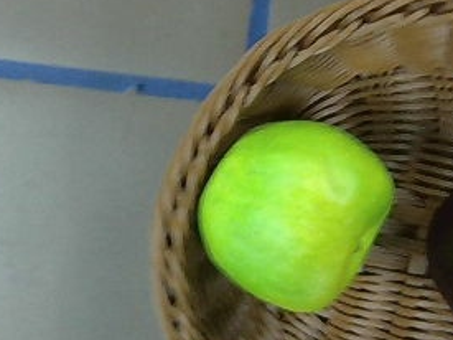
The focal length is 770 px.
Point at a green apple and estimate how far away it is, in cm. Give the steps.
Location: (297, 198)
Endpoints: (250, 291), (333, 128)
Span in pixels = √((333 − 250)² + (291 − 128)²) = 183 px
True span ≈ 7.8 cm
Distance from the camera = focal length × true span ÷ span in pixels = 770 × 7.8 ÷ 183 = 32.8 cm
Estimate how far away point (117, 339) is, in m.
0.413
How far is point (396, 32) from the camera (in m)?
0.333
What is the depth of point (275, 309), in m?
0.401
